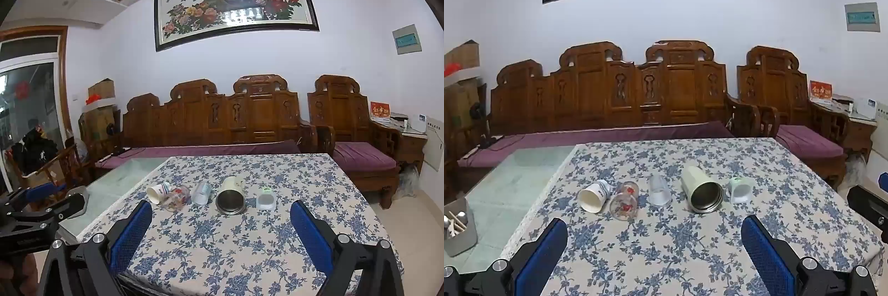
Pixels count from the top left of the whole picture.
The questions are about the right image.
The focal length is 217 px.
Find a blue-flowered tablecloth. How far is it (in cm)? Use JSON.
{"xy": [673, 253], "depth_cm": 42.3}
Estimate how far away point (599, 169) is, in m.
0.765
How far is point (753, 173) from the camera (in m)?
0.703
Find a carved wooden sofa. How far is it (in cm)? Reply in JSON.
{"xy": [620, 94], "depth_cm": 158.9}
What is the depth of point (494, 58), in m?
1.489
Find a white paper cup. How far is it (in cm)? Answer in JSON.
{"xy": [594, 195], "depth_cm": 53.4}
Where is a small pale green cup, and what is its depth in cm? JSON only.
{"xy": [741, 190], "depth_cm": 54.8}
